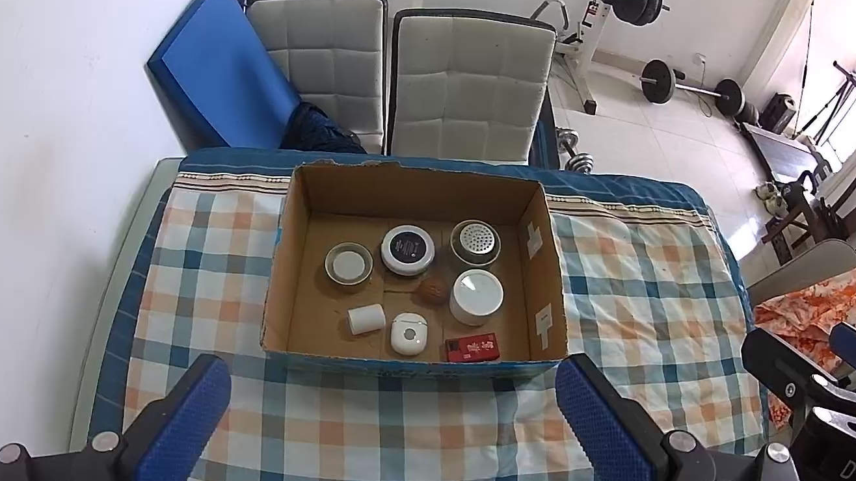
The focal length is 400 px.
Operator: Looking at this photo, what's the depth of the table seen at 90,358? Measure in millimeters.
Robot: About 489 millimeters from the camera.
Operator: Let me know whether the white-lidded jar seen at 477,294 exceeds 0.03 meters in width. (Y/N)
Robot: Y
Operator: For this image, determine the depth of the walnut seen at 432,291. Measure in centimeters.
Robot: That's 53.0 centimeters.
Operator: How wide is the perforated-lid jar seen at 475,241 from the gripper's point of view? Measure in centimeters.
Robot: 6.8 centimeters or so.
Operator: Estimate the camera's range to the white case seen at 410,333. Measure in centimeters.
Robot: Approximately 49.6 centimeters.
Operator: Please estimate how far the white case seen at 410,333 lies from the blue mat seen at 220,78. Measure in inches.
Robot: Approximately 26.1 inches.
